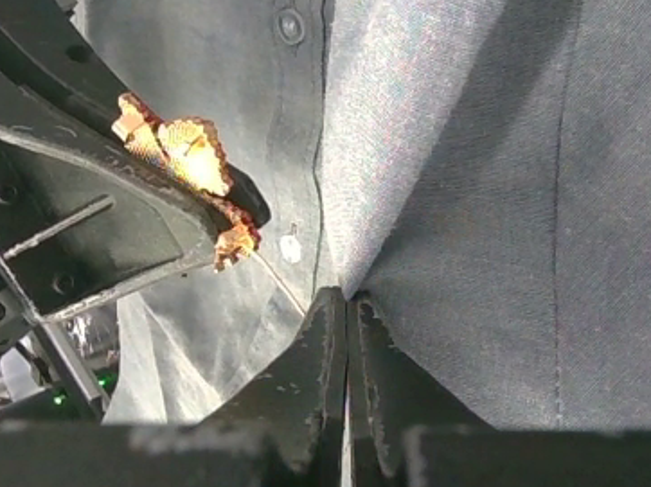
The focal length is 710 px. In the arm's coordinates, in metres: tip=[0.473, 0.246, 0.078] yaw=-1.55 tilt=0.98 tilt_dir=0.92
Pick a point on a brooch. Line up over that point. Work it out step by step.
Brooch: at (191, 159)
Where the gripper would land: (516, 236)
Offset right in the image: about -0.037 m
Offset up in the image: about 0.027 m
Image right, in the arm's axes = (cos(yaw), sin(yaw)) = (cos(-1.55), sin(-1.55)) = (0.021, -1.000)
Image up, in the arm's axes = (-sin(yaw), cos(yaw)) = (1.000, 0.021)
Move = offset right * image right + offset up * image up = -0.037 * (0.021, -1.000) + 0.027 * (1.000, 0.021) = (0.026, 0.038) m
Target = tip + move = (0.473, 0.246) + (0.026, 0.038) = (0.499, 0.284) m
Distance to move = sqrt(0.026^2 + 0.038^2) = 0.046 m
Lined up before moving (within 0.02 m)? 0.046 >= 0.02, so no
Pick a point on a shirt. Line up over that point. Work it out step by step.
Shirt: at (637, 94)
Where the gripper would land: (516, 236)
Offset right in the image: about 0.031 m
Offset up in the image: about 0.042 m
Image right, in the arm's axes = (cos(yaw), sin(yaw)) = (cos(-1.55), sin(-1.55)) = (0.021, -1.000)
Image up, in the arm's axes = (-sin(yaw), cos(yaw)) = (1.000, 0.021)
Move = offset right * image right + offset up * image up = 0.031 * (0.021, -1.000) + 0.042 * (1.000, 0.021) = (0.043, -0.030) m
Target = tip + move = (0.473, 0.246) + (0.043, -0.030) = (0.516, 0.216) m
Distance to move = sqrt(0.043^2 + (-0.030)^2) = 0.052 m
Lined up before moving (within 0.02 m)? 0.052 >= 0.02, so no
